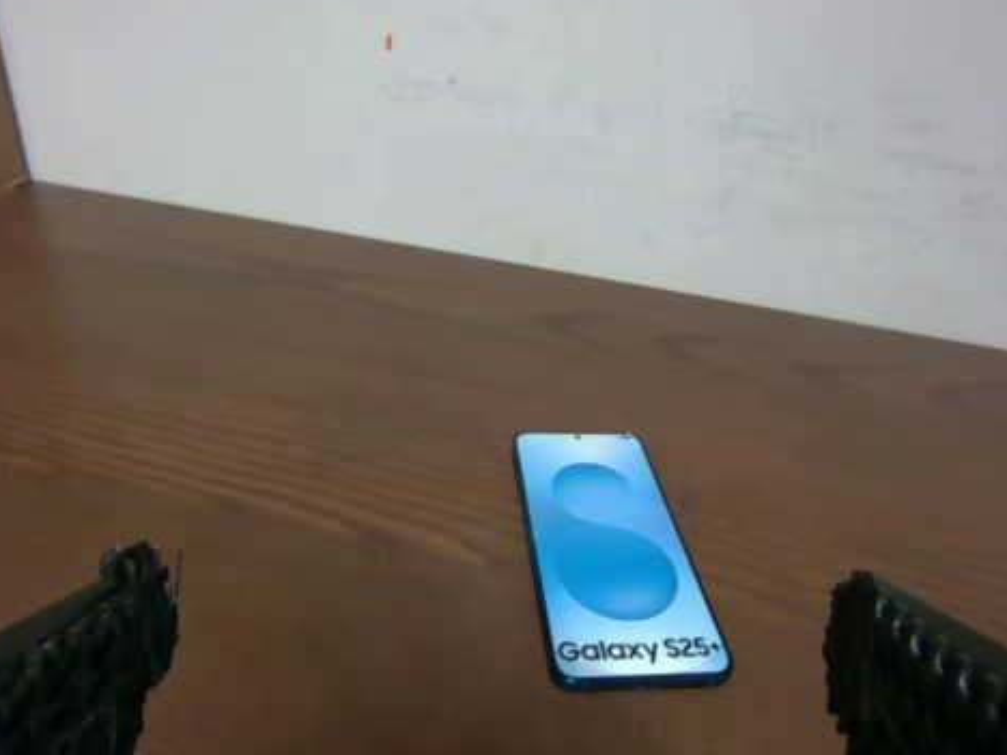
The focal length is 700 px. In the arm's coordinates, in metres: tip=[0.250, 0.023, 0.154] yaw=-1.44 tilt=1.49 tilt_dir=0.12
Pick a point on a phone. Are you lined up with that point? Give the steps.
Phone: pixel (631, 629)
Spot straight below the gripper: below the picture
Offset right in the picture ≈ 0.075 m
Offset up in the picture ≈ 0.129 m
Picture right, in the arm's axes = (cos(yaw), sin(yaw)) = (cos(-1.44), sin(-1.44)) = (0.130, -0.991)
Picture up, in the arm's axes = (-sin(yaw), cos(yaw)) = (0.991, 0.130)
Move = offset right · picture right + offset up · picture up = 0.075 · (0.130, -0.991) + 0.129 · (0.991, 0.130) = (0.138, -0.058) m
New position = tip + move = (0.250, 0.023) + (0.138, -0.058) = (0.388, -0.035) m
Length of the move = √(0.138² + (-0.058)²) = 0.150 m
Lined up (within 0.02 m)? 0.150 ≥ 0.02, so no
